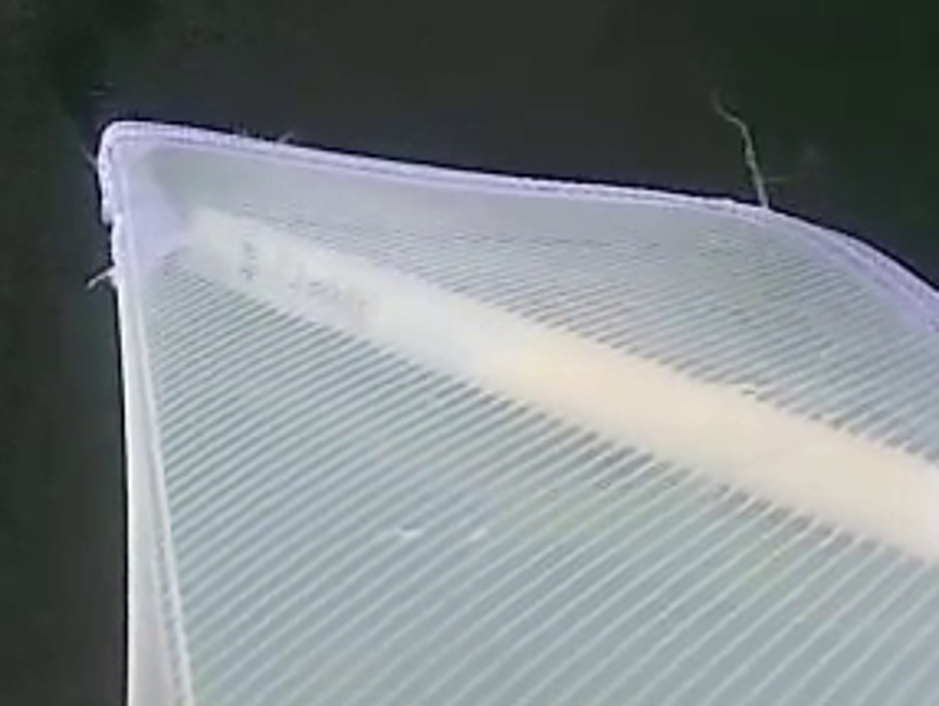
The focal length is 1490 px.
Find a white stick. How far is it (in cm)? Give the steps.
Pixel: (881, 494)
Edge pixels: (600, 434), (628, 357)
Size in pixels = √((628 - 600)² + (434 - 357)²) = 82 px
True size ≈ 1.3 cm
Distance from the camera = focal length × true size / size in pixels = 1490 × 1.3 / 82 = 23.6 cm
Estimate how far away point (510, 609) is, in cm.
21.9
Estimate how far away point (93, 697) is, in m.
0.258
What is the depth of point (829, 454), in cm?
23.7
